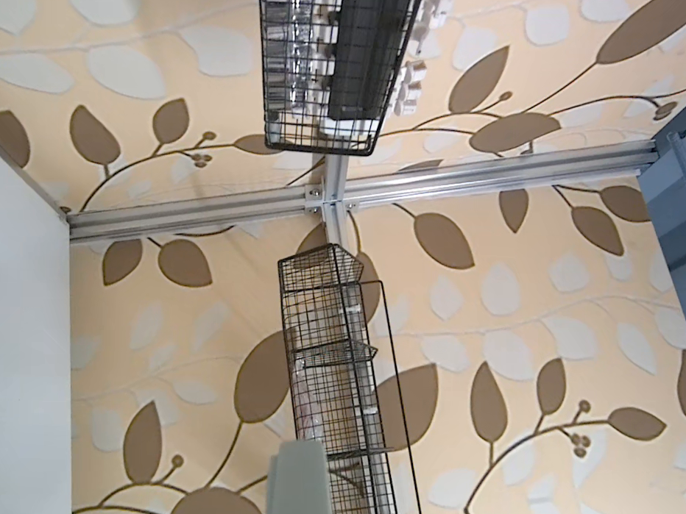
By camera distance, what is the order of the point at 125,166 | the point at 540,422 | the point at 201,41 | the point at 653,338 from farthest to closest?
1. the point at 653,338
2. the point at 540,422
3. the point at 125,166
4. the point at 201,41

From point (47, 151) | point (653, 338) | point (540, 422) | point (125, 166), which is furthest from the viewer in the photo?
point (653, 338)

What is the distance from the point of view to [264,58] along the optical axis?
335 millimetres

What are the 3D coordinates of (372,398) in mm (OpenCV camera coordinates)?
(41, 195, 698)

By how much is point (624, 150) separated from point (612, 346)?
12.24 inches

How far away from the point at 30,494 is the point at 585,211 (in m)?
0.892

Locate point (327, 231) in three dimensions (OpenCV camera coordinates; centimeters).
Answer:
(-2.7, -3.4, 80.1)

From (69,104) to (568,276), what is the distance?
74.6cm

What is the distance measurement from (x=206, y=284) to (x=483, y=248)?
0.451 metres

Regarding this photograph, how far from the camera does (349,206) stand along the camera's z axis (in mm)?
833

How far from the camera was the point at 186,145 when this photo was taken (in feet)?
2.185

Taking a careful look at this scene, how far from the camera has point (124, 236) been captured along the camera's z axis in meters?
0.788

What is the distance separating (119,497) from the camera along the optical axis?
64.6cm

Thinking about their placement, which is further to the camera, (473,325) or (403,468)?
(473,325)

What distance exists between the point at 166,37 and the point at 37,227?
0.296m

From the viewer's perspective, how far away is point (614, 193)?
88.7 cm

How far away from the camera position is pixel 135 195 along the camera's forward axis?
2.447 ft

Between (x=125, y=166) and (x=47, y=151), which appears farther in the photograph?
(x=125, y=166)

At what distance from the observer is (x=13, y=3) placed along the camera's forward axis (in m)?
0.446

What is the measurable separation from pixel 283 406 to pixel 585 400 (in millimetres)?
453

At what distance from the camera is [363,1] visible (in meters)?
0.310

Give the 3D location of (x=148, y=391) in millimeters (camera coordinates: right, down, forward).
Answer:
(-297, 193, 706)

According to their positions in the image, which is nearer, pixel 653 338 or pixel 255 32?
pixel 255 32
